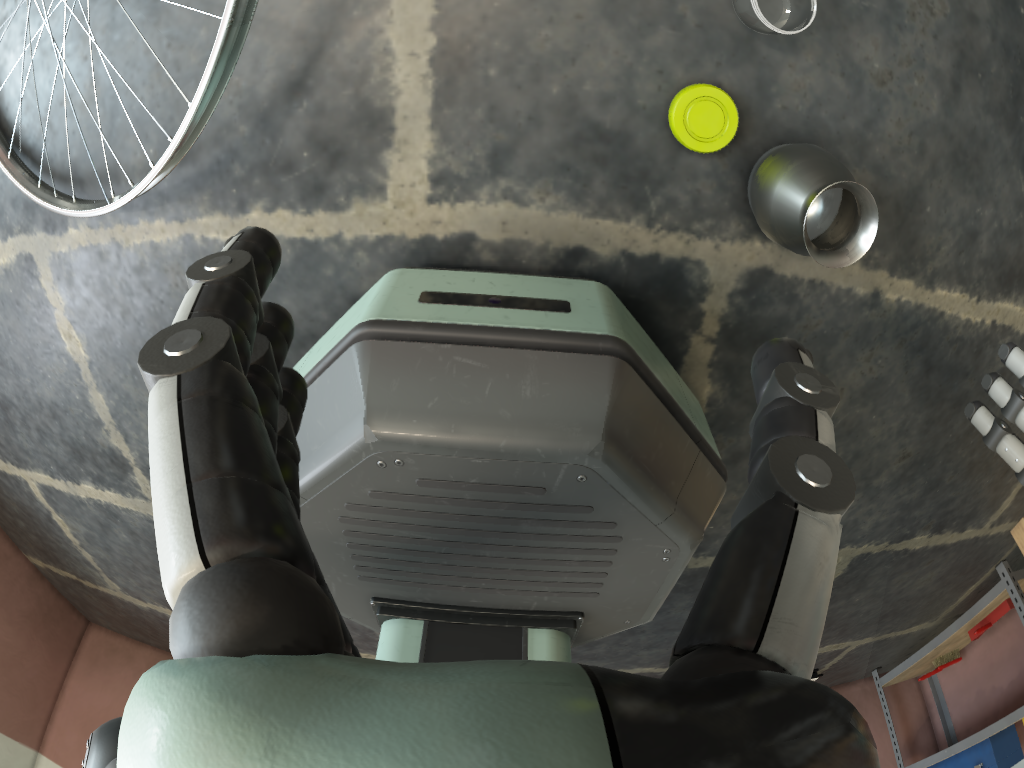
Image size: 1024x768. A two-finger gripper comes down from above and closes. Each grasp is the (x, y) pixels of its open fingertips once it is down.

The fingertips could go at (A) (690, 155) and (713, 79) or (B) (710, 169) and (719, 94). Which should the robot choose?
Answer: A

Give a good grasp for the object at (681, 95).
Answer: [[686, 155], [717, 79]]

